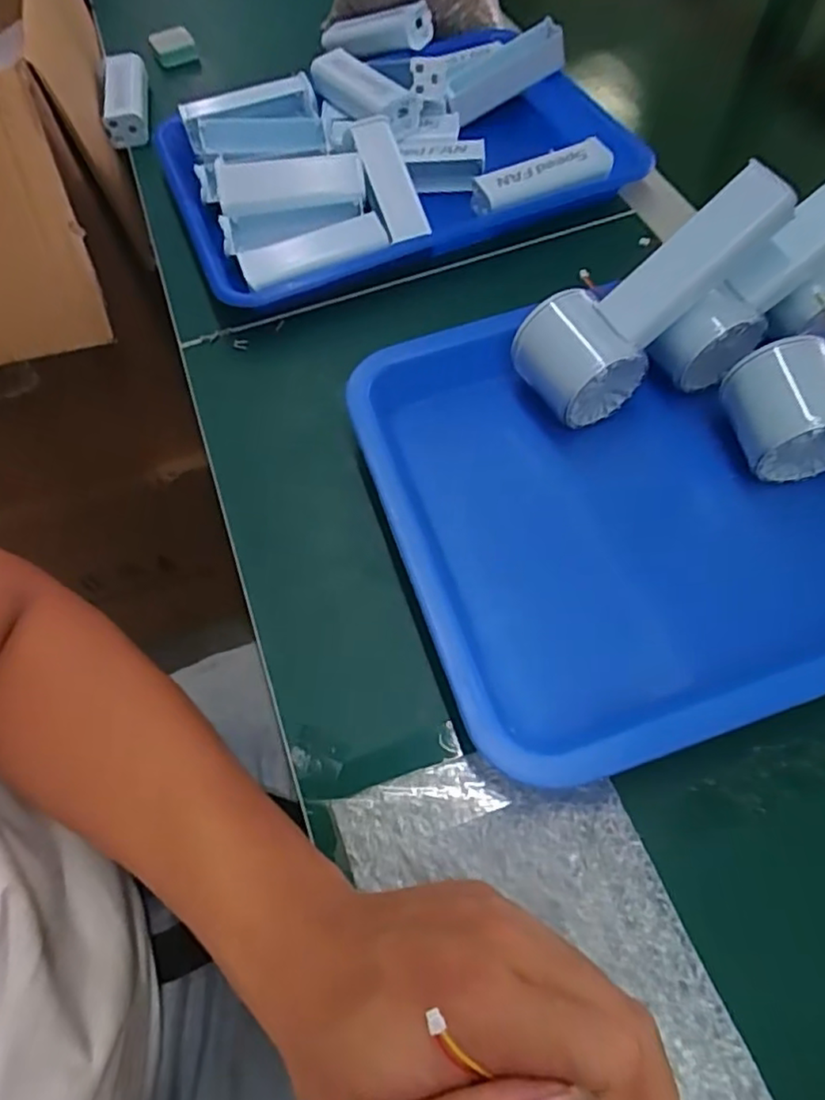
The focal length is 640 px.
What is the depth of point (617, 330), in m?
0.320
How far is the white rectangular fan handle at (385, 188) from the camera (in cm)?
46.7
